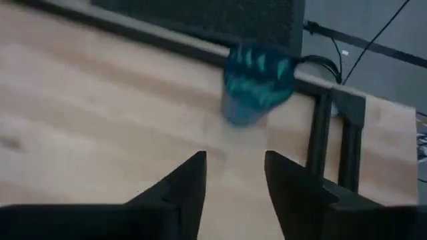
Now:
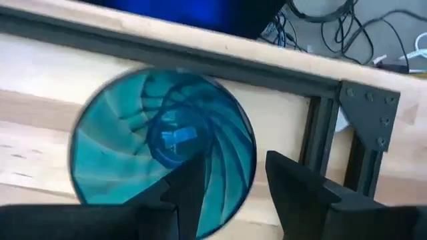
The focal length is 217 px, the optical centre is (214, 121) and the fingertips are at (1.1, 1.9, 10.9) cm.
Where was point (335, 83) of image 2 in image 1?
[328, 88]
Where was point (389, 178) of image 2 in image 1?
[369, 152]
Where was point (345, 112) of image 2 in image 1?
[336, 104]
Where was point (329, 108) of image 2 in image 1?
[326, 101]
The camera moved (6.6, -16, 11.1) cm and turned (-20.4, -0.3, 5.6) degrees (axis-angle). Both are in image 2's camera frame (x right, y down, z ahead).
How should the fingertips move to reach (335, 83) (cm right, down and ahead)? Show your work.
In image 1: (328, 88)
Lens distortion: small
Without the rotation = (328, 88) rotated by (20.4, 0.3, -5.6) degrees = (337, -13)
Disparity in y = -13 − 83 = -96 px
Pixels from centre = -13 − 121 = -134 px
Depth = (focal length × move down − pixels from centre × move ahead) / disparity = (217 × (-16) − (-134) × 11.1) / (-96) = (-3472 − (-1487.4)) / (-96) = -1984.6 / (-96) = 20.7 cm
Right of the camera = (x − centre x) × depth / focal length = (335 − 214) × 20.7 / 217 = 11.5 cm
Down from the camera = (y − centre y) × depth / focal length = (83 − 121) × 20.7 / 217 = -3.6 cm
Offset = (right, down, depth) − fingertips = (11.5, -3.6, 20.7) − (1.1, 1.9, 10.9) = (10.4, -5.5, 9.8) cm
Would closing now pinch that exact spot? no
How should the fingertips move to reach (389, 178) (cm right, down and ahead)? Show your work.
In image 1: (369, 152)
Lens distortion: small
Without the rotation = (369, 152) rotated by (20.4, 0.3, -5.6) degrees = (373, 58)
Disparity in y = 58 − 178 = -120 px
Pixels from centre = 58 − 121 = -63 px
Depth = (focal length × move down − pixels from centre × move ahead) / disparity = (217 × (-16) − (-63) × 11.1) / (-120) = (-3472 − (-699.3)) / (-120) = -2772.7 / (-120) = 23.1 cm
Right of the camera ≈ 18.9 cm
Down from the camera ≈ 6.1 cm
Offset = (right, down, depth) − fingertips = (18.9, 6.1, 23.1) − (1.1, 1.9, 10.9) = (17.8, 4.2, 12.2) cm
Would closing now pinch that exact spot? no
